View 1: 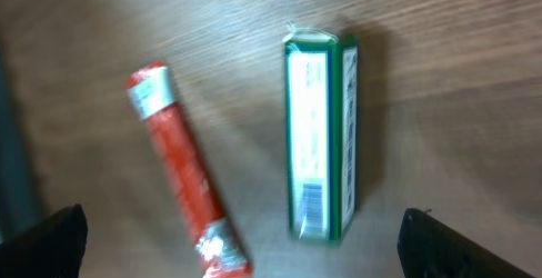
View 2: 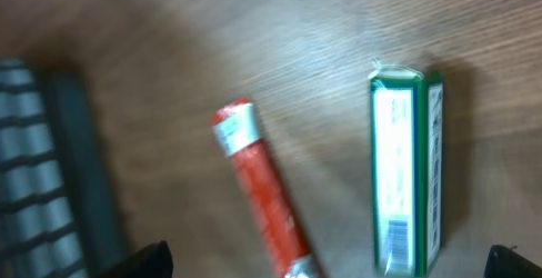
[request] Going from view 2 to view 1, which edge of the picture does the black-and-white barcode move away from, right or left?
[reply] right
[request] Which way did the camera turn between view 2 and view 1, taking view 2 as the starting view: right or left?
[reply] right
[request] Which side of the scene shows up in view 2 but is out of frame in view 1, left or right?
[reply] left
